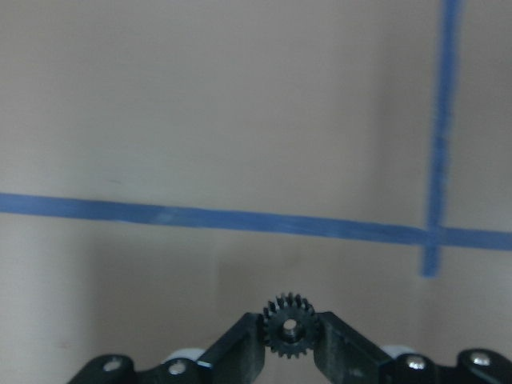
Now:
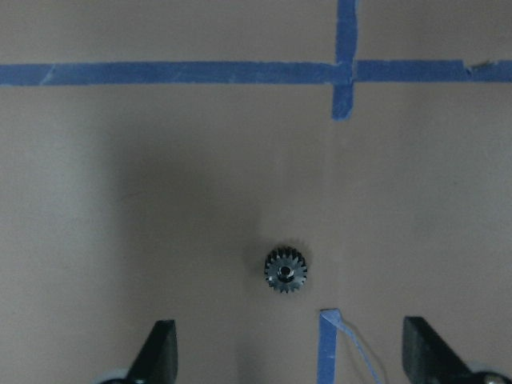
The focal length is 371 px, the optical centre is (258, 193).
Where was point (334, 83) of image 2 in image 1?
[423, 244]
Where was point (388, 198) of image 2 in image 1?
[464, 350]
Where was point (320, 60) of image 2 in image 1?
[412, 224]
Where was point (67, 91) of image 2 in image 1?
[179, 231]
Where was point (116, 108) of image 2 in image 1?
[222, 250]
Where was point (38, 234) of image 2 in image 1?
hidden
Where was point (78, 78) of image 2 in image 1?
[191, 220]
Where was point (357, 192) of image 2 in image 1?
[436, 343]
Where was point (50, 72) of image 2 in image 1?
[166, 213]
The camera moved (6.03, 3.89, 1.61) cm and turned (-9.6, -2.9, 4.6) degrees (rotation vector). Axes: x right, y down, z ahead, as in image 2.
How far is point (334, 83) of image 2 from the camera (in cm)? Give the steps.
Same point in image 1: (423, 244)
Lens distortion: small
Without the rotation = (423, 244) rotated by (9.6, 2.9, -4.6) degrees = (446, 168)
Shift in x = 446 - 334 = 112 px
Pixels from centre = 446 - 258 = 188 px
Depth = (focal length × move right - pixels from centre × move ahead) / shift = (371 × 6.03 - 188 × 1.61) / 112 = (2237.13 - 302.68) / 112 = 1934.45 / 112 = 17.3 cm
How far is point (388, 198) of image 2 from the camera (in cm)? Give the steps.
Same point in image 1: (464, 350)
Lens distortion: small
Without the rotation = (464, 350) rotated by (9.6, 2.9, -4.6) degrees = (487, 268)
Shift in x = 487 - 388 = 99 px
Pixels from centre = 487 - 258 = 229 px
Depth = (focal length × move right - pixels from centre × move ahead) / shift = (371 × 6.03 - 229 × 1.61) / 99 = (2237.13 - 368.69) / 99 = 1868.44 / 99 = 18.9 cm
